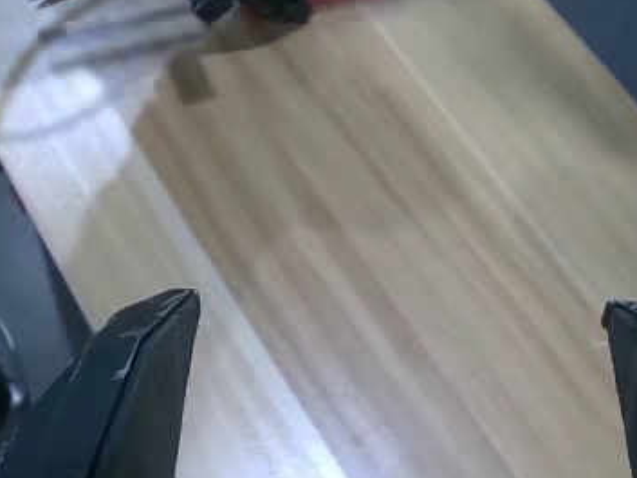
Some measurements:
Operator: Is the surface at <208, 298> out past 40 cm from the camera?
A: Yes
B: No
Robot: B
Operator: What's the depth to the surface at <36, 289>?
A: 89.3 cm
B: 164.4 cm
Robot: A
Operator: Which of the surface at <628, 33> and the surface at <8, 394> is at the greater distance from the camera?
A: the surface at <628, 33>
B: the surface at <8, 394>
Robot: B
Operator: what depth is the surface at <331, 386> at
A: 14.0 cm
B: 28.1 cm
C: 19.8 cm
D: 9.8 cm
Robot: B
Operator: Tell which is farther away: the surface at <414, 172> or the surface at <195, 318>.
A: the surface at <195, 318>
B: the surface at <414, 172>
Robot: B
